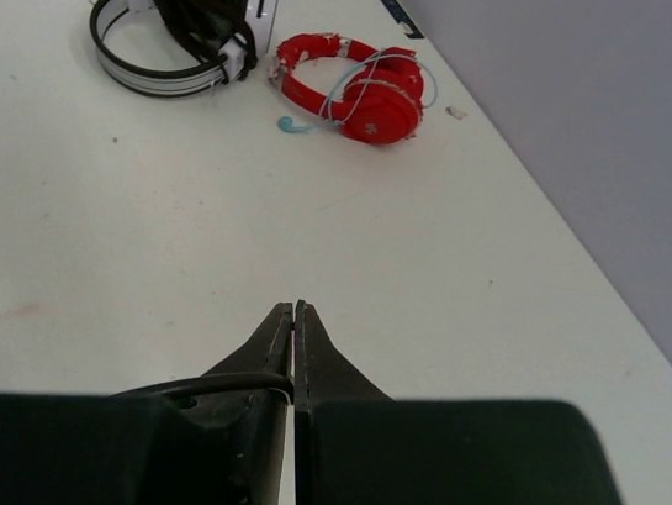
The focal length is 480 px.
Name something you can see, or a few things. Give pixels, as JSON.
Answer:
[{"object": "cable", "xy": [217, 385]}]

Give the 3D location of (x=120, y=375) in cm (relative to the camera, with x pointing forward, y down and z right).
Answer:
(34.9, 9.2, -16.0)

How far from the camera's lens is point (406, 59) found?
0.542 m

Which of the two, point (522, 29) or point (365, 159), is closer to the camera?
point (365, 159)

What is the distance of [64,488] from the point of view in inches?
1.13

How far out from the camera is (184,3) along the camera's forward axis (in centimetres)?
50.1

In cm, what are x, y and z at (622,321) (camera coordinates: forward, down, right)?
(55.8, 7.9, 32.5)

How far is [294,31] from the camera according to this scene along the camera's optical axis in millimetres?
650

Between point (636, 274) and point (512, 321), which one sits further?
point (636, 274)

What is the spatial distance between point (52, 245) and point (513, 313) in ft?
1.450

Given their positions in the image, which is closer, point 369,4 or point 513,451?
point 513,451

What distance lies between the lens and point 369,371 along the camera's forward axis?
1.379ft

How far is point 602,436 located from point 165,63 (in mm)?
594

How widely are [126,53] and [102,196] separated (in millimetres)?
197

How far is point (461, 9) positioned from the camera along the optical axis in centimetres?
69.2

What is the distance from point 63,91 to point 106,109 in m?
0.045

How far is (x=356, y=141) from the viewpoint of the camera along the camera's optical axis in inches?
22.55

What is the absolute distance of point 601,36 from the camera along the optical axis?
0.542m
